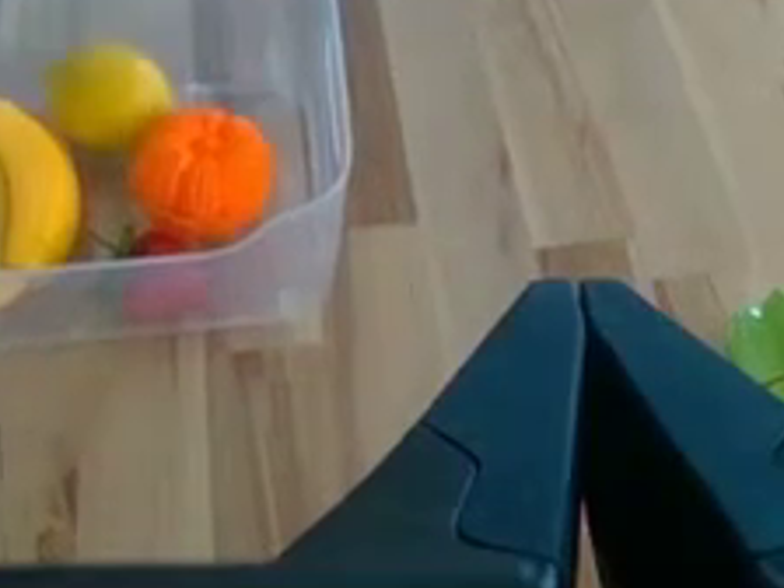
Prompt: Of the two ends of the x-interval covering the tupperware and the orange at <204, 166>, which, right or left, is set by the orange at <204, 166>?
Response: Right

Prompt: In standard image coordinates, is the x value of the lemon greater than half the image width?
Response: No

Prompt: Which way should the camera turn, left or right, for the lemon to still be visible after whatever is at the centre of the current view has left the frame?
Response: Left

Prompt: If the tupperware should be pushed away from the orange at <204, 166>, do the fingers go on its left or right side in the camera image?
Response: Right

